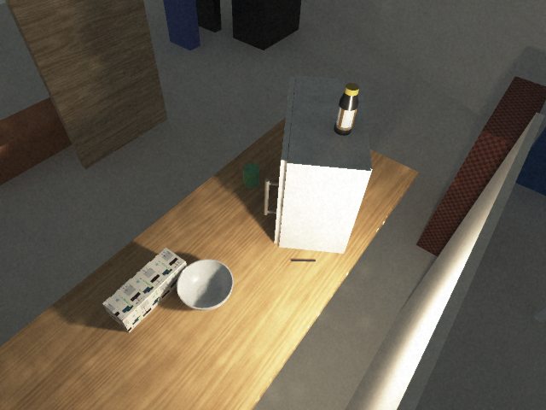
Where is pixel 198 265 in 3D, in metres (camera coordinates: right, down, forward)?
(-0.190, 0.153, 0.958)

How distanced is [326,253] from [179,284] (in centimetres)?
40.3

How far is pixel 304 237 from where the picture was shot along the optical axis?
3.317ft

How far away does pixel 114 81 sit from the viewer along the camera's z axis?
2.379 m

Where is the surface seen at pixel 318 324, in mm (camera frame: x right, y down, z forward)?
(230, 599, 1895)

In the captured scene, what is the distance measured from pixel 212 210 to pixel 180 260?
0.763 ft

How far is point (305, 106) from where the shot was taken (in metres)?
0.955

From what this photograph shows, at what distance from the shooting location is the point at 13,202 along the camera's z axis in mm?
2318

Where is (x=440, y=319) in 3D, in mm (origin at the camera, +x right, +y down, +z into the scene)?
(261, 177, 585)

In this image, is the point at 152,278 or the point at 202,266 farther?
the point at 202,266

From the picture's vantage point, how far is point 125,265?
3.267 ft

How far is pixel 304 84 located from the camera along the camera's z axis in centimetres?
102.2

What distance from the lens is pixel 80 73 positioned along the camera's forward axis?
2.170 metres

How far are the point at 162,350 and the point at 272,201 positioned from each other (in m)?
0.525

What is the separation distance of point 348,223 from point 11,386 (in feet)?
2.721

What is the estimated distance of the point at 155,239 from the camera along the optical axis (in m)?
1.053

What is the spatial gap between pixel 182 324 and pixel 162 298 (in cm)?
8.6

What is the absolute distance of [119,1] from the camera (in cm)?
215.2

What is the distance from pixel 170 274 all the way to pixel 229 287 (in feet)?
0.487
